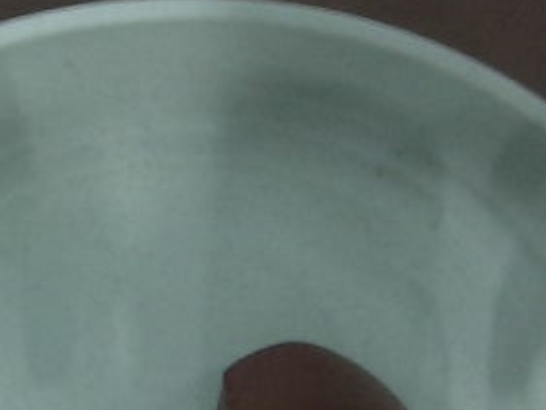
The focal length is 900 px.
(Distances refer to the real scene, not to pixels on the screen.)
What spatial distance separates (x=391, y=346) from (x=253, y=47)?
0.07 meters

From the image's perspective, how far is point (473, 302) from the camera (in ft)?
0.56

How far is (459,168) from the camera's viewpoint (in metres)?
0.16

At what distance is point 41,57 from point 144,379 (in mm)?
68

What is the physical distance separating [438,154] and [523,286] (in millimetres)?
32

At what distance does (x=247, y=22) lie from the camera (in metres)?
0.13

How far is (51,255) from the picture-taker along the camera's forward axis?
0.16 meters

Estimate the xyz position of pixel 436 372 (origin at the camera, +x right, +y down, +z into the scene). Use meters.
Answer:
(0.031, 0.032, 0.178)

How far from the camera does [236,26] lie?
0.13 m

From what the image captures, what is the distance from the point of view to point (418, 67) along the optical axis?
0.14 meters

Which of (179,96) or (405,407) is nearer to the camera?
(179,96)

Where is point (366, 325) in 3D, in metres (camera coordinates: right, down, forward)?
(0.018, 0.023, 0.173)

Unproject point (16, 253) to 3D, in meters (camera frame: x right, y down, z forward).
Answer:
(-0.046, 0.009, 0.159)

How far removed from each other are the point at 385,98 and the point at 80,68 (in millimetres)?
49

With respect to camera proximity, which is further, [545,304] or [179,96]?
[545,304]

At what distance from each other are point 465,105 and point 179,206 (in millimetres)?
52

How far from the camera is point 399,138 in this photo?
0.506 ft

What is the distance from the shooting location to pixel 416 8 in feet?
0.52

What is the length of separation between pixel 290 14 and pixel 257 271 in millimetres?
53

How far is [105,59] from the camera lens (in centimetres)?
13.7
